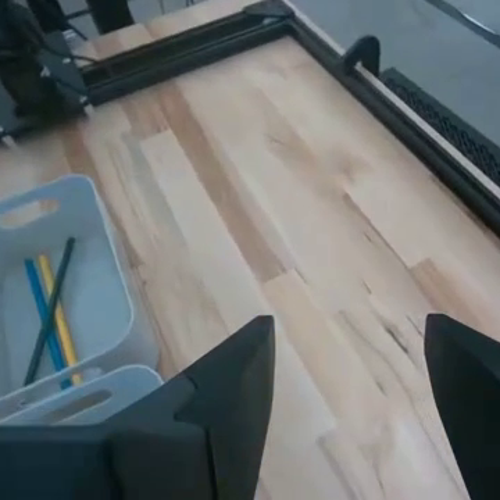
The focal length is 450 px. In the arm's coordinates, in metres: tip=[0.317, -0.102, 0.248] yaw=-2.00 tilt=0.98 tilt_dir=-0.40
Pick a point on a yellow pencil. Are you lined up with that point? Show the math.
Yellow pencil: at (65, 342)
Where the gripper would land if it went straight down: (340, 491)
Error right in the picture ≈ -0.239 m
Error up in the picture ≈ 0.119 m
Picture right, in the arm's axes = (cos(yaw), sin(yaw)) = (cos(-2.00), sin(-2.00)) = (-0.416, -0.909)
Picture up, in the arm's axes = (-sin(yaw), cos(yaw)) = (0.909, -0.416)
Move = error right × picture right + error up × picture up = -0.239 × (-0.416, -0.909) + 0.119 × (0.909, -0.416) = (0.208, 0.168) m
Target = tip + move = (0.317, -0.102) + (0.208, 0.168) = (0.525, 0.066) m
Distance to move = √(0.208² + 0.168²) = 0.267 m
Lined up (within 0.02 m)? 0.267 ≥ 0.02, so no
